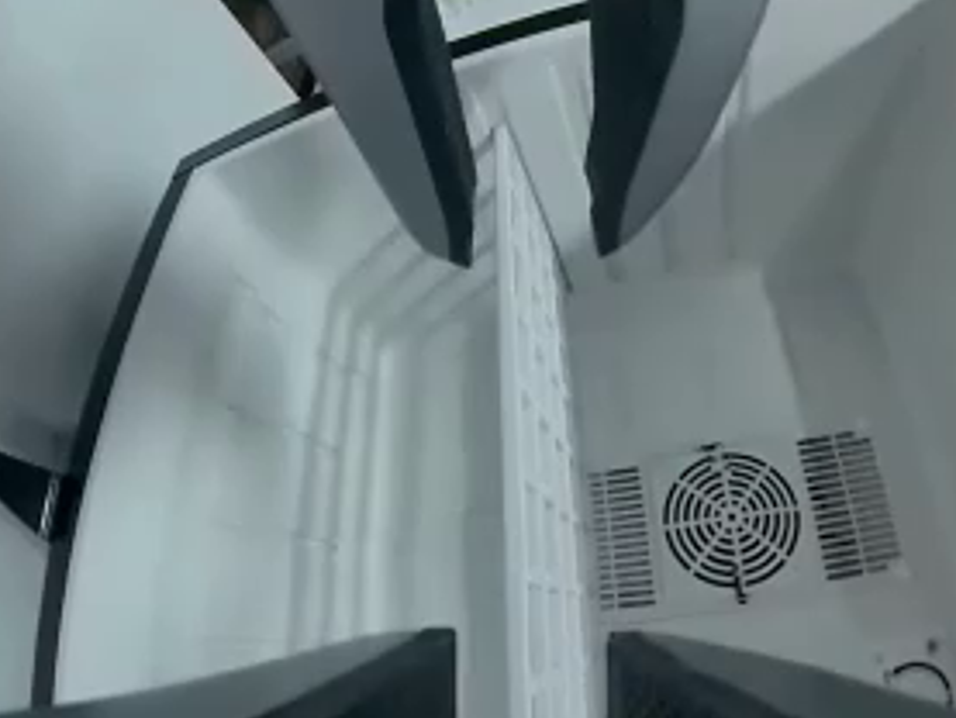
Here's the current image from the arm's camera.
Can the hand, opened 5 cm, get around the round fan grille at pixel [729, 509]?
No

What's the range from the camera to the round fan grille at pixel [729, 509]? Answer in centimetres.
~31.1 cm

